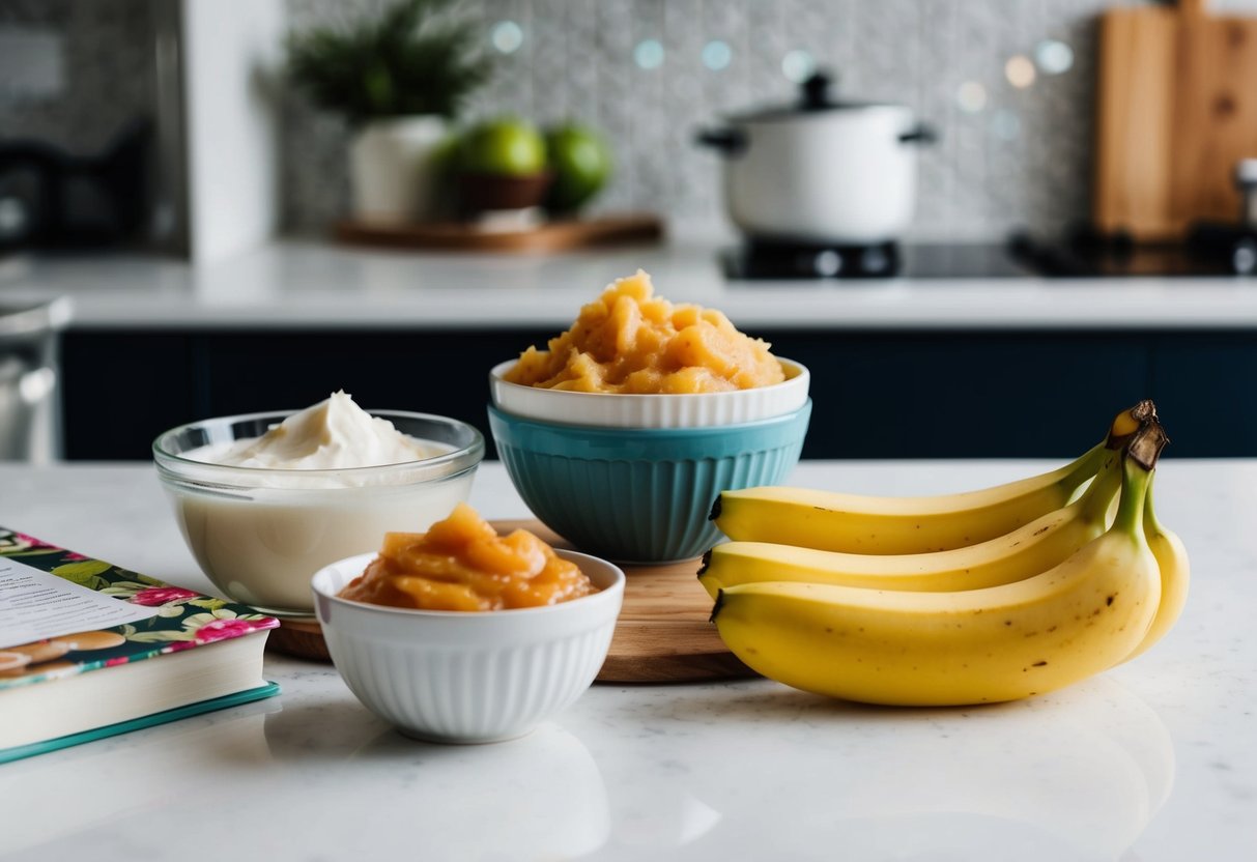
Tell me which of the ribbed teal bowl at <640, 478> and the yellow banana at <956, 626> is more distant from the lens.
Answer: ribbed teal bowl
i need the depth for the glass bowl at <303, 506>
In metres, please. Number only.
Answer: 1.036
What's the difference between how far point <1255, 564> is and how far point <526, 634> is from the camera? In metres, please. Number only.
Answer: 0.267
